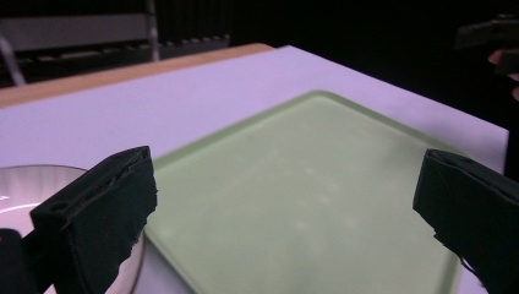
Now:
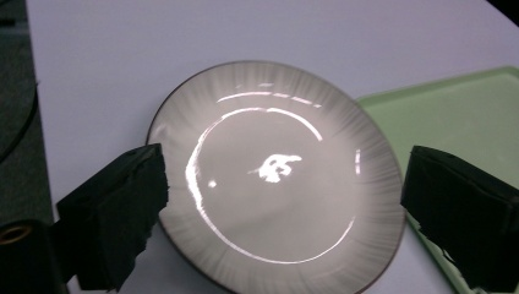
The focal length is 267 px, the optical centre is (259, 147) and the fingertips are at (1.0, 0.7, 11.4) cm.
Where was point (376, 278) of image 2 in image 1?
out of view
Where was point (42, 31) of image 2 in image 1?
out of view
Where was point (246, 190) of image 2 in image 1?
out of view
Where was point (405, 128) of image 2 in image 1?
[199, 177]
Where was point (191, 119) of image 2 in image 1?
out of view
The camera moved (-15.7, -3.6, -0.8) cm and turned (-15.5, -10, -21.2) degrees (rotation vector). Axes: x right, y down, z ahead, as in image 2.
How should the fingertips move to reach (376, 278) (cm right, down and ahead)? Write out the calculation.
Same point in image 1: out of view, so can't triangulate
Depth by eye: about 15.7 cm
Right of the camera = (x - centre x) * depth / focal length = (376 - 259) * 15.7 / 267 = 6.9 cm
Down from the camera = (y - centre y) * depth / focal length = (278 - 147) * 15.7 / 267 = 7.7 cm
From the fingertips = (right, down, depth) - fingertips = (6.9, 7.7, 15.7) - (1.0, 0.7, 11.4) = (5.9, 7.0, 4.3) cm
If I closed now, would that point be between the fingertips? no
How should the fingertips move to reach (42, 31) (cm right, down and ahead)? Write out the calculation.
Same point in image 1: out of view, so can't triangulate
Depth by eye: about 21.9 cm
Right of the camera: about -18.1 cm
Down from the camera: about -9.6 cm
From the fingertips = (right, down, depth) - fingertips = (-18.1, -9.6, 21.9) - (1.0, 0.7, 11.4) = (-19.1, -10.3, 10.5) cm
If I closed now, would that point be between the fingertips? no
